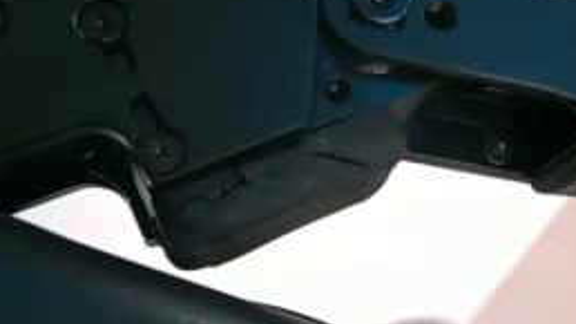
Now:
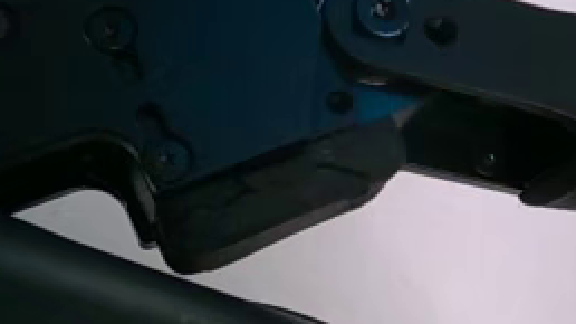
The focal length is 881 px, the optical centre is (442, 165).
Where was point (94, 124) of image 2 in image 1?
on the gripper
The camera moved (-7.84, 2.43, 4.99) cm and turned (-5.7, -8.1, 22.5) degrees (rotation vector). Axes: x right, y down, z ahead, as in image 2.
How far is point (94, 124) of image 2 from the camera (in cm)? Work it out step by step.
In image 1: it moves with the camera, so can't triangulate
Depth by eye ≈ 7.2 cm
